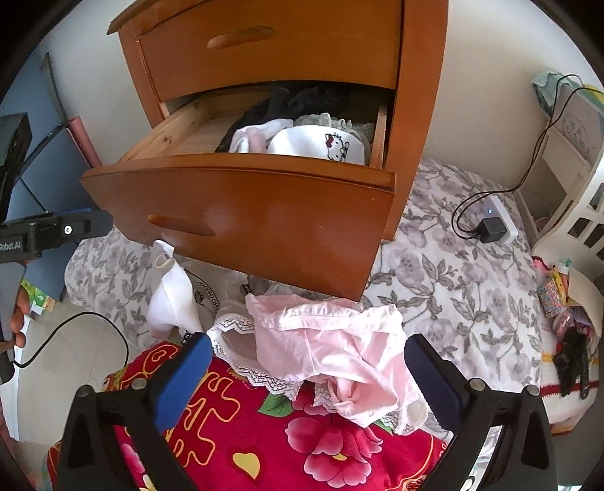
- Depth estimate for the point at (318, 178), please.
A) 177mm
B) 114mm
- B)
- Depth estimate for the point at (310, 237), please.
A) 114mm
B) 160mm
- B)
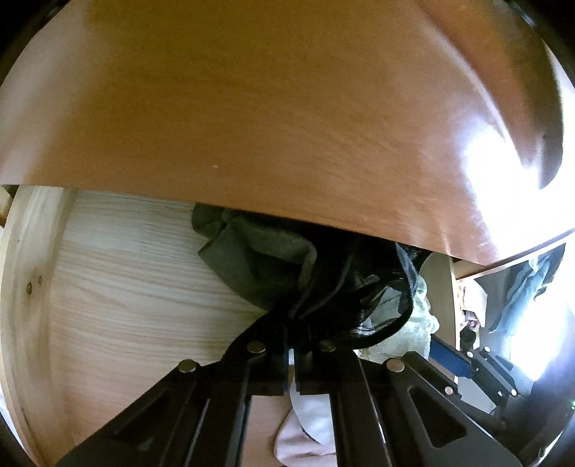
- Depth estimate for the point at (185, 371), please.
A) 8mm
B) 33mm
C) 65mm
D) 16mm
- C)
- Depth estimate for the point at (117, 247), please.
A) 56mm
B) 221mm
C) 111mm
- C)
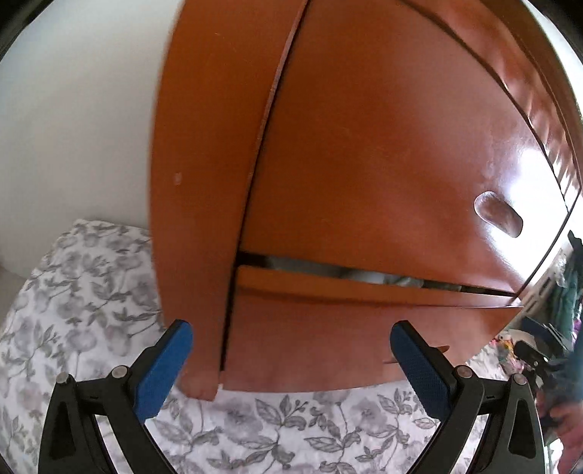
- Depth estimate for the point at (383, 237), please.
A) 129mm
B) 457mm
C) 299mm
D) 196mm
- A)
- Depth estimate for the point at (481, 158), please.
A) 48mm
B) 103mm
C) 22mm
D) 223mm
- B)
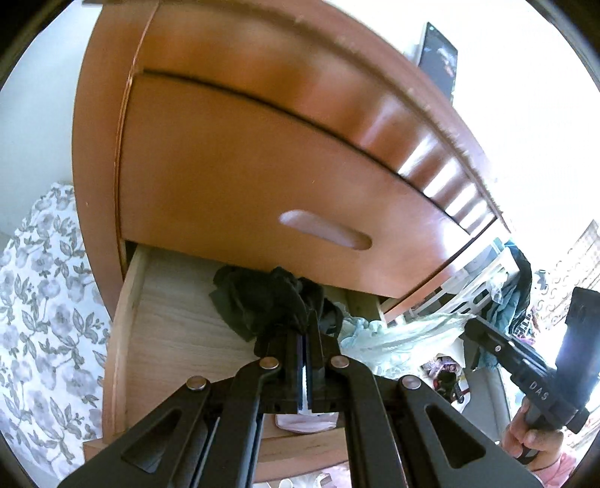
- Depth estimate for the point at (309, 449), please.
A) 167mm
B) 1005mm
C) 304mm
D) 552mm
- A)
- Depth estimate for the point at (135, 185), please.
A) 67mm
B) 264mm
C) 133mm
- C)
